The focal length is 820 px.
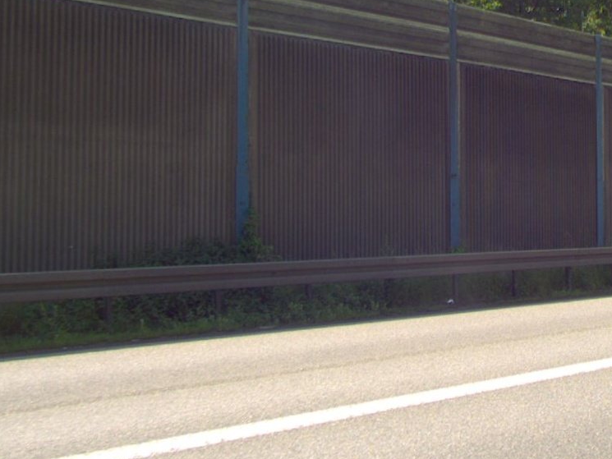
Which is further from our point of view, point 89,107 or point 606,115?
point 606,115

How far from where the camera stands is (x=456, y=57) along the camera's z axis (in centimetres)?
1414

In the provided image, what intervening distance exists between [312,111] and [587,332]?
557 centimetres

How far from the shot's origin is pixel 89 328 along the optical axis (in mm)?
10238

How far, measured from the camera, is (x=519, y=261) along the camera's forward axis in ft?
42.7

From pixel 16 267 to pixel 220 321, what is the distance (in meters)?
2.54

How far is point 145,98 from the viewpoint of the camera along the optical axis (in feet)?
37.4

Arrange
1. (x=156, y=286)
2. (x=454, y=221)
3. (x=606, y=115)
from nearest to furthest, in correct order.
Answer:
(x=156, y=286)
(x=454, y=221)
(x=606, y=115)

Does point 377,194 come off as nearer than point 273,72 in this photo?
No

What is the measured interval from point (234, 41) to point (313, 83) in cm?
133

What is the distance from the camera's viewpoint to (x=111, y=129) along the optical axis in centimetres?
1123

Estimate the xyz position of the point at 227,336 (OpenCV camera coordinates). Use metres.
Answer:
(-0.82, 1.14, 9.41)

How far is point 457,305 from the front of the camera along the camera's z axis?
12.2m

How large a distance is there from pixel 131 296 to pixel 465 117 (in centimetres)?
654

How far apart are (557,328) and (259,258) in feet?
14.6

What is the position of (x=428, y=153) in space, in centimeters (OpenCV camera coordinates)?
(209, -125, 1377)

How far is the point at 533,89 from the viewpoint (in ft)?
49.3

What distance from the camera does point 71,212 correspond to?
11.0 meters

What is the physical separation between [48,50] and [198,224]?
282 cm

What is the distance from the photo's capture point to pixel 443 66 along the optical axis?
45.5 feet

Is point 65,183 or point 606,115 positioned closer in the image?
point 65,183

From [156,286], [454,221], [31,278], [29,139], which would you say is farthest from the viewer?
[454,221]

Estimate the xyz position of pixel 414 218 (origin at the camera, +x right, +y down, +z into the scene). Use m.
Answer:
(1.83, -0.18, 13.57)
